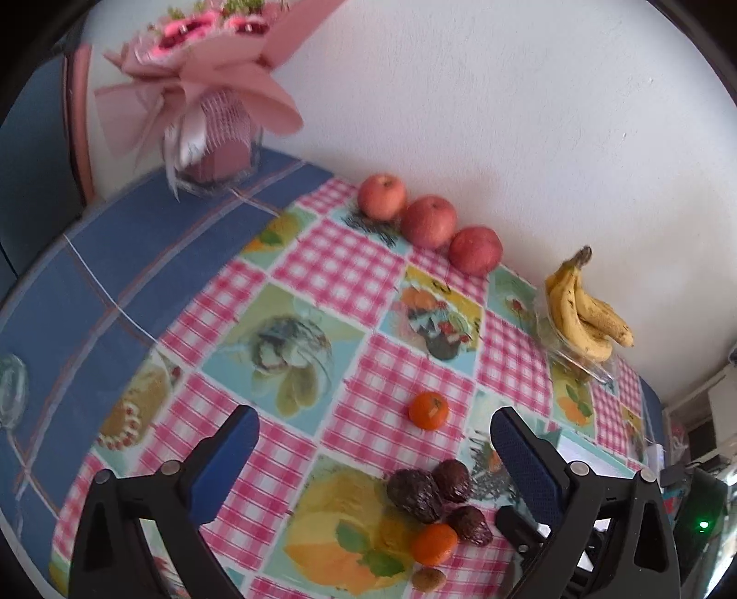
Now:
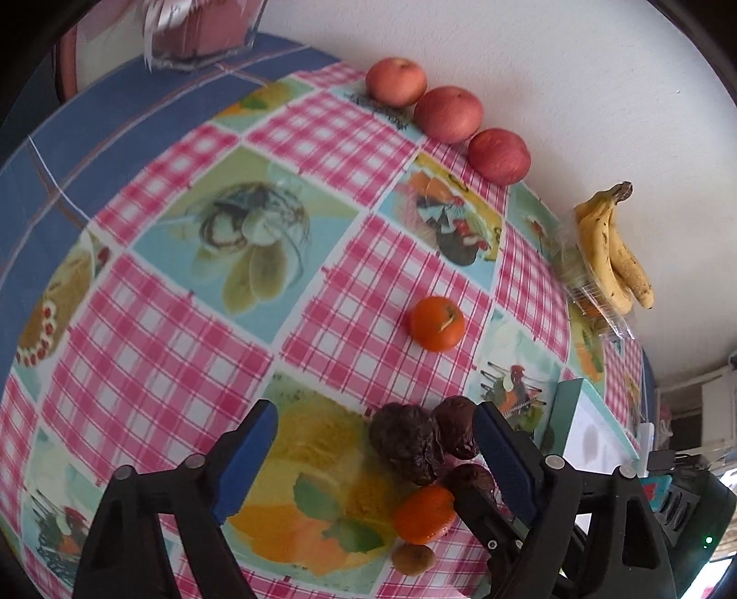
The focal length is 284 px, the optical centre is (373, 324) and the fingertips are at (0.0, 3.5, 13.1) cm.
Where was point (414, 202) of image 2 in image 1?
[406, 317]
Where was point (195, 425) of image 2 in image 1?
[266, 493]
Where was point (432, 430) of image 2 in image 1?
[429, 484]
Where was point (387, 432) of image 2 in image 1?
[398, 488]
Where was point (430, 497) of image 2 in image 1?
[436, 531]
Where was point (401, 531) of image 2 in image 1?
[417, 558]
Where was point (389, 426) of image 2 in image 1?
[399, 484]
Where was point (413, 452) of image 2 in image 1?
[416, 500]
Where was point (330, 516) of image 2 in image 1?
[362, 549]
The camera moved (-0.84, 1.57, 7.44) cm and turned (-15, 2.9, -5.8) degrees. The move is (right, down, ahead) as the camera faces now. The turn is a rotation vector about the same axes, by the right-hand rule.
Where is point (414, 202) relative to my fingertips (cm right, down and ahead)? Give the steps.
In image 1: (406, 317)
Lens distortion: too large to triangulate
Depth by eye ≈ 21.1 cm
Right of the camera ≈ 3.3 cm
Down from the camera ≈ -9.8 cm
Offset = (right, down, depth) - fingertips = (3.3, -9.8, 21.1) - (0.0, 3.5, 13.1) = (3.3, -13.3, 8.0) cm
Between the fingers? no
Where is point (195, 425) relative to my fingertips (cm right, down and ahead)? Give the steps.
In image 1: (266, 493)
Lens distortion: too large to triangulate
Depth by eye ≈ 11.5 cm
Right of the camera ≈ -8.9 cm
Down from the camera ≈ 5.1 cm
Offset = (right, down, depth) - fingertips = (-8.9, 5.1, 11.5) - (0.0, 3.5, 13.1) = (-8.9, 1.6, -1.6) cm
Between the fingers? no
